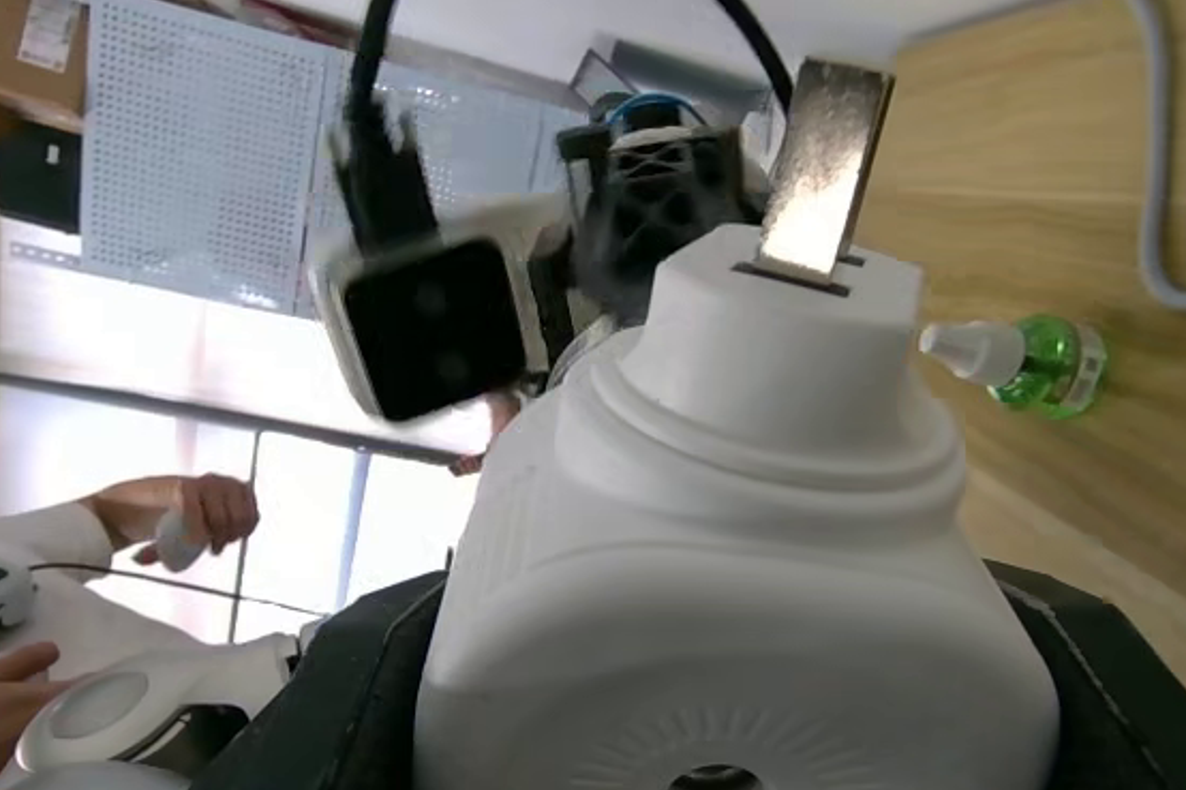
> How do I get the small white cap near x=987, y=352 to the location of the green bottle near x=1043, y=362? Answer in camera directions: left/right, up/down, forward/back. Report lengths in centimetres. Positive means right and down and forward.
2.7, 0.4, 0.2
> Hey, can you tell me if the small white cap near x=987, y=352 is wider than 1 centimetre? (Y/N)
Y.
